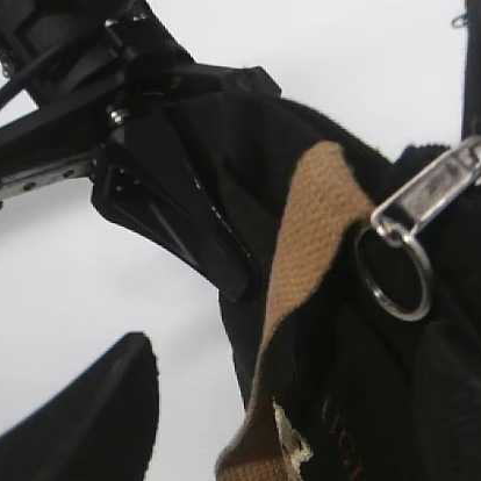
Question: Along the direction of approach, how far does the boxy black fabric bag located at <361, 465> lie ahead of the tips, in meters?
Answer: Around 0.021 meters

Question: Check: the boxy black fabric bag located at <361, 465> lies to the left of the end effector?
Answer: No

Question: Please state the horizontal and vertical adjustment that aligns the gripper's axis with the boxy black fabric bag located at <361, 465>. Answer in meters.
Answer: Right: 0.021 meters; down: 0.045 meters

